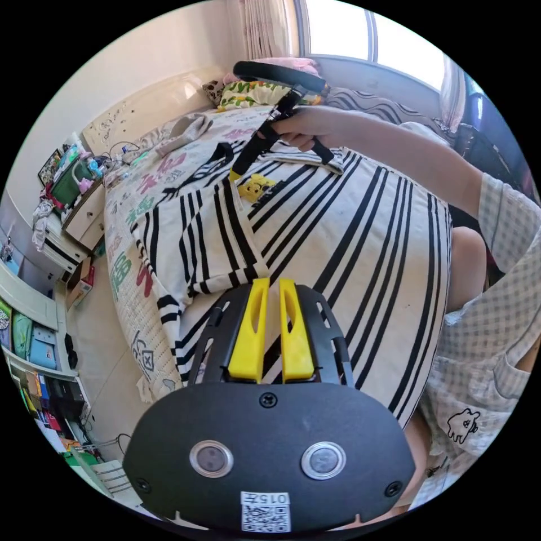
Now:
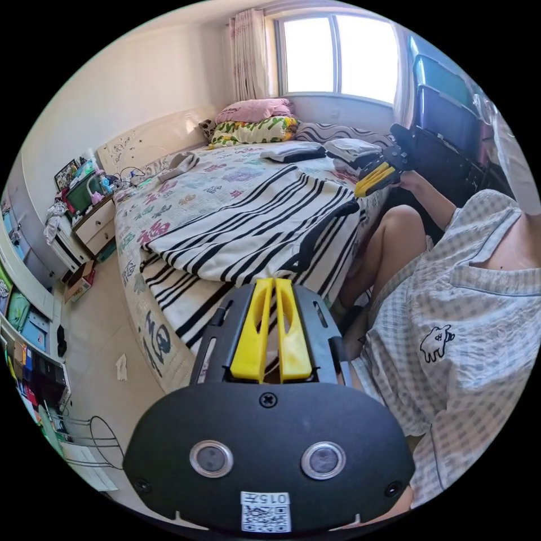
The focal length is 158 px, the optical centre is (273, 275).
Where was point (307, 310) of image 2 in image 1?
moved
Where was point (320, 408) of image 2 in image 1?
on the gripper
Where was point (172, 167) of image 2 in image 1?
[174, 135]
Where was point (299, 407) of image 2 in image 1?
on the gripper
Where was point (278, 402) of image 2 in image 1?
on the gripper
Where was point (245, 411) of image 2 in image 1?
on the gripper
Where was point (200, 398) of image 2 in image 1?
on the gripper
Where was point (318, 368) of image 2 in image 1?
on the gripper
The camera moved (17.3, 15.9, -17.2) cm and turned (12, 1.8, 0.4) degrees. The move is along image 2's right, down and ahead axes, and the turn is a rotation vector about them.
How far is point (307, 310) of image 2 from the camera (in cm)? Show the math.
Match in image 1: it moved, so can't triangulate
Depth ≈ 9.1 cm
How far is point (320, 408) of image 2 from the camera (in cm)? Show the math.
Match in image 1: it moves with the camera, so can't triangulate
Depth ≈ 4.2 cm
